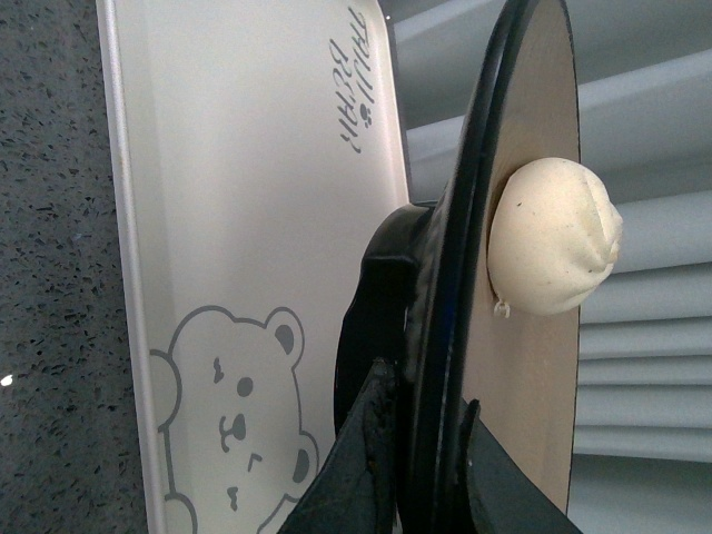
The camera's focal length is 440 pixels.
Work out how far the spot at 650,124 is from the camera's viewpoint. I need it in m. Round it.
0.34 metres
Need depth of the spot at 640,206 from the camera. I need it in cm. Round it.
35 centimetres
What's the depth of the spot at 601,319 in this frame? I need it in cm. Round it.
35 centimetres
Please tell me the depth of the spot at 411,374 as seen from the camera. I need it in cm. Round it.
8 centimetres
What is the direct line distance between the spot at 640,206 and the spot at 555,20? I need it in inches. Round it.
10 inches
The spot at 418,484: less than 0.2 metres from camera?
Yes
